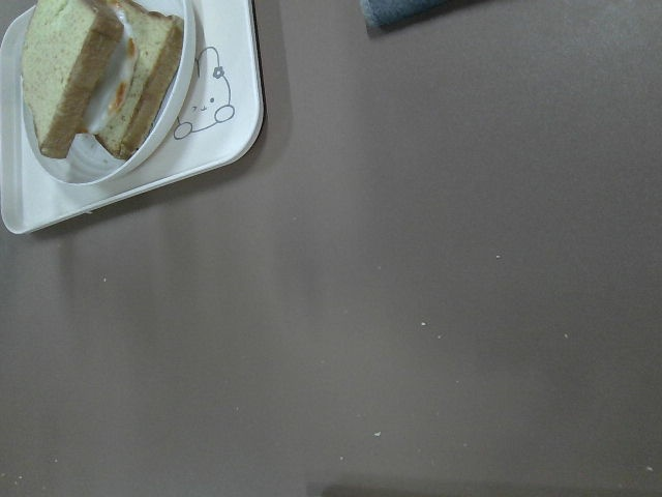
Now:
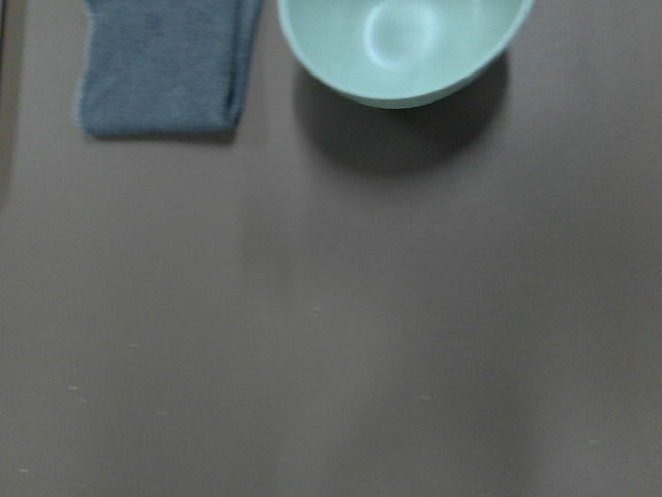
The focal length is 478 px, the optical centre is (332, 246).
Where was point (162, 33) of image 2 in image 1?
out of view
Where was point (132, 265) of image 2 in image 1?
[524, 155]
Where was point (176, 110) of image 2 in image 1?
out of view
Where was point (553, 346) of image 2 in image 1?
out of view
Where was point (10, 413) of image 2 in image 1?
[392, 369]
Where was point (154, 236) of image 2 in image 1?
[549, 110]
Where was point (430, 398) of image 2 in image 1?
out of view
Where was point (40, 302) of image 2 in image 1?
[403, 230]
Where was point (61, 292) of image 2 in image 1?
[429, 212]
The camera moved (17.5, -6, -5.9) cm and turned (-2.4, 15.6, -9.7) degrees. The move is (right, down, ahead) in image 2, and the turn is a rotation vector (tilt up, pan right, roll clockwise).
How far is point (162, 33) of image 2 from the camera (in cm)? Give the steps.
Same point in image 1: out of view, so can't triangulate
Depth ~ 33.4 cm
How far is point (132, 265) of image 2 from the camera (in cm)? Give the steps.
Same point in image 1: (524, 155)
Lens distortion: small
Without the rotation = (524, 155) rotated by (2.4, -15.6, 9.7) degrees = (399, 162)
Parallax in x = 399 - 132 = 267 px
Pixels from centre = 399 - 332 = 67 px
Depth = (focal length * move right - pixels from centre * move ahead) / parallax = (478 * 17.5 - 67 * (-5.9)) / 267 = (8365 - (-395.3)) / 267 = 8760.3 / 267 = 32.8 cm
